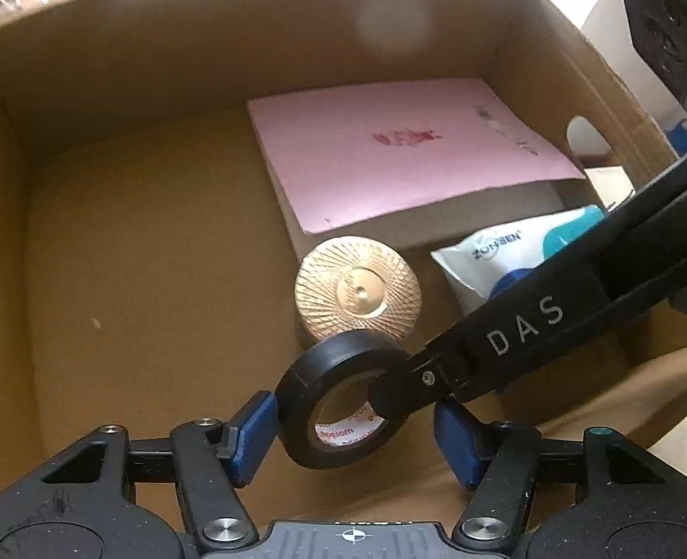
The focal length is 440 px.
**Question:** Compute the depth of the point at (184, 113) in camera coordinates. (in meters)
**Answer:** About 0.262 meters.

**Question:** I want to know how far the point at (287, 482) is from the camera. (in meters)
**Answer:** About 0.195 meters.

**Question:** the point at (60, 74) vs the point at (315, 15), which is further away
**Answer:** The point at (315, 15).

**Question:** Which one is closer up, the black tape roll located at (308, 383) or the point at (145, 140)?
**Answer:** The black tape roll located at (308, 383).

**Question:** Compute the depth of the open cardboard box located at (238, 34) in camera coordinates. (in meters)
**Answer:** About 0.230 meters.

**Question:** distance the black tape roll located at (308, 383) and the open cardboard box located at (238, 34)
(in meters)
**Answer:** About 0.208 meters.

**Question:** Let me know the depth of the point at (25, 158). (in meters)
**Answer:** About 0.225 meters.

